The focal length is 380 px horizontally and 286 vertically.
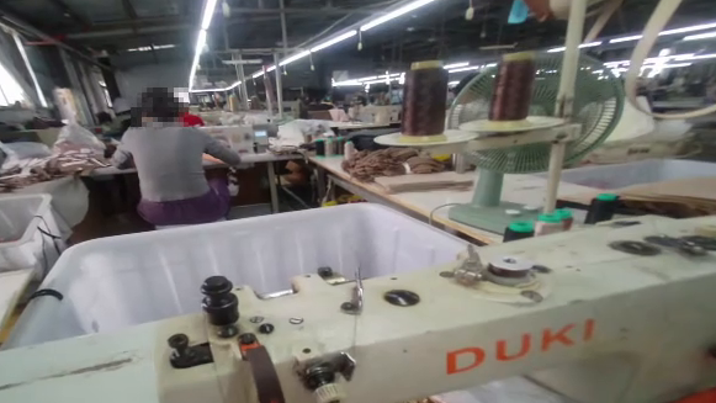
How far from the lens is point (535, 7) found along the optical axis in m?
0.613

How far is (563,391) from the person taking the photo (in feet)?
1.124

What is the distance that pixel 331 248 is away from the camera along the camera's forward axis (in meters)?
1.302

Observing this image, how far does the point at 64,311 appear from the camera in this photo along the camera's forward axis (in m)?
0.667

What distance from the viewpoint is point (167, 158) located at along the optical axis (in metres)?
1.559

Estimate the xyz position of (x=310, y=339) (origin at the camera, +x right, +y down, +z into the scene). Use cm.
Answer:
(-2.5, 9.6, 19.0)

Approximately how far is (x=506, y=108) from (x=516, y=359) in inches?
17.33

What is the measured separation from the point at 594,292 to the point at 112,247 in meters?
1.119

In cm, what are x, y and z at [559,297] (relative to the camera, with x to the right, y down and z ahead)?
(12.1, 7.9, 24.9)

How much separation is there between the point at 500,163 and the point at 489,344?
2.787ft

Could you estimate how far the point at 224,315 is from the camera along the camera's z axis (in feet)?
0.648

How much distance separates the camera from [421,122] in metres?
0.505

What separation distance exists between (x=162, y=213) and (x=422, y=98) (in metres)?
1.566

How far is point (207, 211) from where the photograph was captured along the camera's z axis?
181.4cm

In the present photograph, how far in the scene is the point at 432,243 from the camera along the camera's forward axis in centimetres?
111.1

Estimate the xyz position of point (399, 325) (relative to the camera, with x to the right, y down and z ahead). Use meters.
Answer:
(0.022, 0.092, 0.211)
